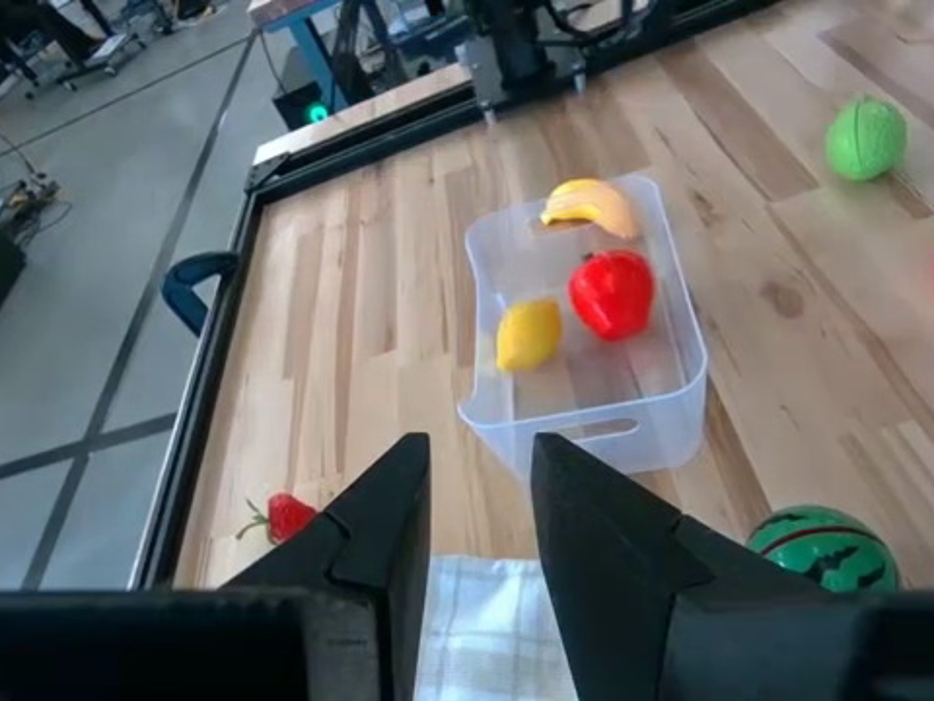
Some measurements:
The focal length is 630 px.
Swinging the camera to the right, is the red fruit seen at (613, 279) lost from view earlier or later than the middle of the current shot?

later

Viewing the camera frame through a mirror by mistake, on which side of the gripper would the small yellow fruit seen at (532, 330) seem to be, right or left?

left

